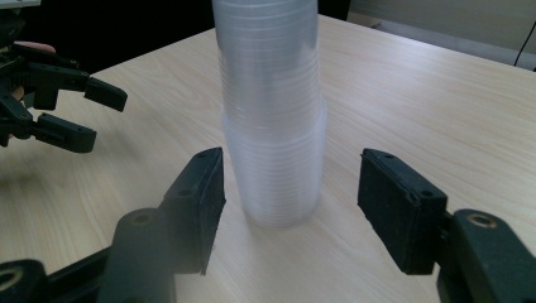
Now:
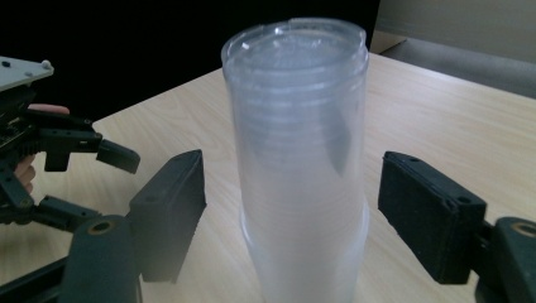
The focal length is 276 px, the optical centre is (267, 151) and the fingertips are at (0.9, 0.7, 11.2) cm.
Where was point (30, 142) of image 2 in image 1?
[21, 72]
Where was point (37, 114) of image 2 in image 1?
[24, 49]
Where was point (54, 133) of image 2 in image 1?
[43, 67]
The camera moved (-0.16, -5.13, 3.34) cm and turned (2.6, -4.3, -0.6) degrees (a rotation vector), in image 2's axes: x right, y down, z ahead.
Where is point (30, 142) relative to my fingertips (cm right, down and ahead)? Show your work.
Same point in image 1: (21, 72)
Lens distortion: small
Without the rotation = (21, 72) rotated by (-2.6, 4.3, 0.6) degrees = (59, 87)
Parallax in y = 87 - 142 = -55 px
Pixels from centre = 87 - 151 = -64 px
Depth = (focal length × move down - pixels from centre × move ahead) / parallax = (276 × (-5.13) - (-64) × 3.34) / (-55) = (-1415.88 - (-213.76)) / (-55) = -1202.12 / (-55) = 21.9 cm
Right of the camera ≈ -19.0 cm
Down from the camera ≈ -0.7 cm
From the fingertips = (right, down, depth) - fingertips = (-19.0, -0.7, 21.9) - (0.9, 0.7, 11.2) = (-19.9, -1.4, 10.7) cm
Between the fingers? no
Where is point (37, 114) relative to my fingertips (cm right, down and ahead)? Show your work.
Same point in image 1: (24, 49)
Lens distortion: small
Without the rotation = (24, 49) rotated by (-2.6, 4.3, 0.6) degrees = (63, 66)
Parallax in y = 66 - 114 = -48 px
Pixels from centre = 66 - 151 = -85 px
Depth = (focal length × move down - pixels from centre × move ahead) / parallax = (276 × (-5.13) - (-85) × 3.34) / (-48) = (-1415.88 - (-283.9)) / (-48) = -1131.98 / (-48) = 23.6 cm
Right of the camera ≈ -19.9 cm
Down from the camera ≈ -3.2 cm
From the fingertips = (right, down, depth) - fingertips = (-19.9, -3.2, 23.6) - (0.9, 0.7, 11.2) = (-20.8, -3.9, 12.4) cm
Between the fingers? no
